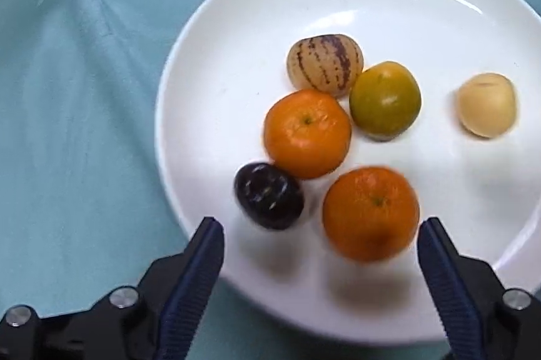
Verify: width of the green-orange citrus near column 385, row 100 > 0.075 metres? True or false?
false

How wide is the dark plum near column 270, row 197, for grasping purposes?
approximately 0.035 metres

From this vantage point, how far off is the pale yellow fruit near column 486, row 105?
approximately 0.202 metres

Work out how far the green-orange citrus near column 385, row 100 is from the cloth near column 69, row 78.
approximately 0.210 metres

